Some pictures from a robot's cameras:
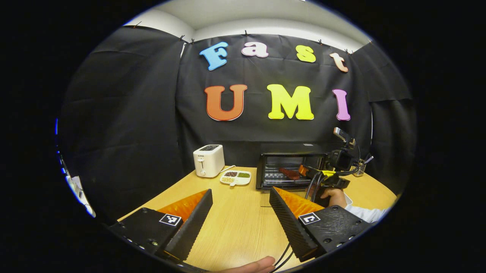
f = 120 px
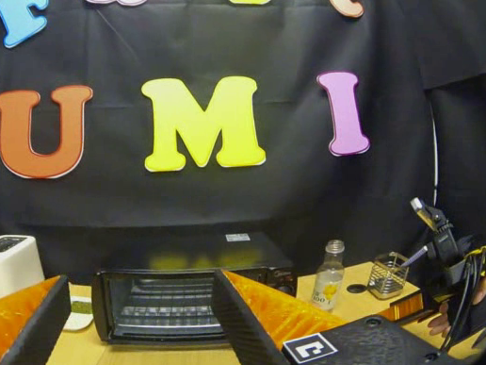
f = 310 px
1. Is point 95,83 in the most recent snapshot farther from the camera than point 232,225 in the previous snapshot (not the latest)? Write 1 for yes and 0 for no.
1
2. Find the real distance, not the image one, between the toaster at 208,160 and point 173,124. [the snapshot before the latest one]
Roughly 48.2 centimetres.
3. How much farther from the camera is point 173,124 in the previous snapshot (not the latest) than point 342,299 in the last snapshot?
15.9 centimetres.
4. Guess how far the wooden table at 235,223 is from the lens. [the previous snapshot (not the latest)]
Roughly 29.8 centimetres.
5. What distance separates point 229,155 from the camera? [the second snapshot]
Roughly 85.2 centimetres.
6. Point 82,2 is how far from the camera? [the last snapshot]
Roughly 70.8 centimetres.
